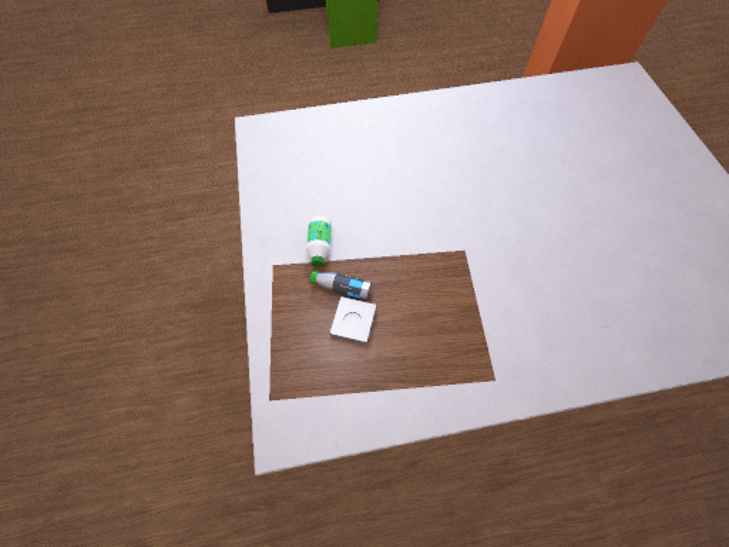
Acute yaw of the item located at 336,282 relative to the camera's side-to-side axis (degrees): 16°
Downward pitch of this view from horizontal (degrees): 62°
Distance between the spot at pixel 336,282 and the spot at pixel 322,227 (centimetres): 15 cm
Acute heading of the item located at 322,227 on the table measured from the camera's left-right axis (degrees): 90°
